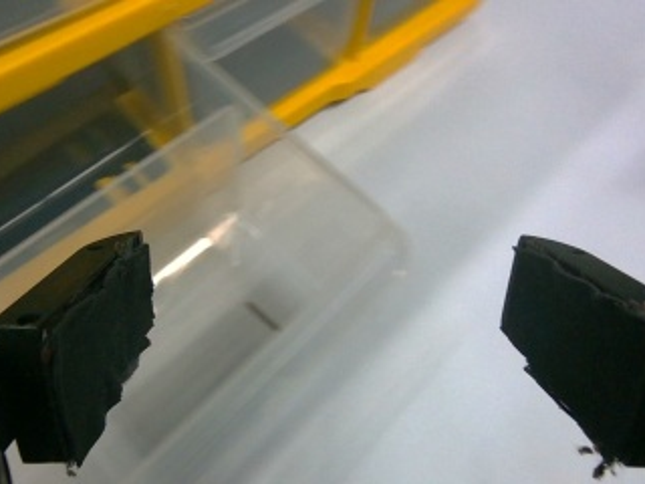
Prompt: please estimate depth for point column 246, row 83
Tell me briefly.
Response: Approximately 21.4 cm.

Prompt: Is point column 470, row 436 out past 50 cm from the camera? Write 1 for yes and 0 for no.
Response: 0

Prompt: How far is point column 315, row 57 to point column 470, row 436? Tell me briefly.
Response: Just about 21.0 cm.

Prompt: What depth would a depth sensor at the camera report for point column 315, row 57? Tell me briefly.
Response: Roughly 24.4 cm from the viewpoint.

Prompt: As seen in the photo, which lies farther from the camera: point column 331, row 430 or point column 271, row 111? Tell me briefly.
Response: Probably point column 271, row 111.

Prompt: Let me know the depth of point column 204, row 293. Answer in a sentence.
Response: I'd estimate 21.7 cm.

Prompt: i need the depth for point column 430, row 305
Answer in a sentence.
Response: The depth is 23.5 cm.

